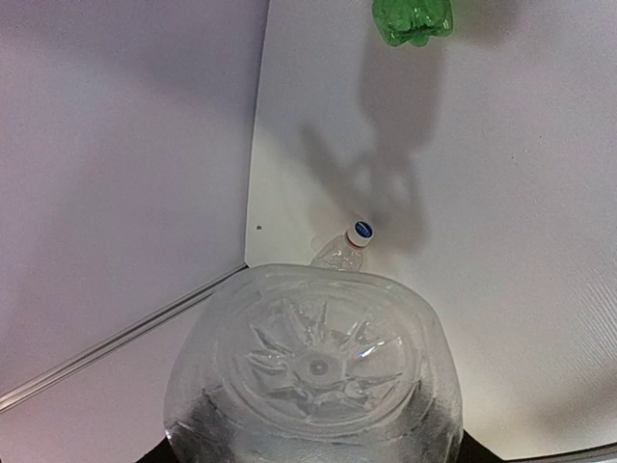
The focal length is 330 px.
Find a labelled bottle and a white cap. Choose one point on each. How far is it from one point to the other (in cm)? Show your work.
Labelled bottle: pixel (341, 255), depth ≈ 43.2 cm
White cap: pixel (359, 235), depth ≈ 40.4 cm
Gap across the image ≈ 3.2 cm
Depth gap = 43.2 - 40.4 = 2.8 cm
Distance = √(gap across the image² + depth gap²) = √(3.2² + 2.8²) = 4.3 cm
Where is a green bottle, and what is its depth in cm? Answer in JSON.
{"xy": [403, 21], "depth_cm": 19.9}
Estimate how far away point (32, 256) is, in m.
0.401
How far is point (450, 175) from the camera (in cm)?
29.4
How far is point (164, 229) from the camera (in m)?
0.596
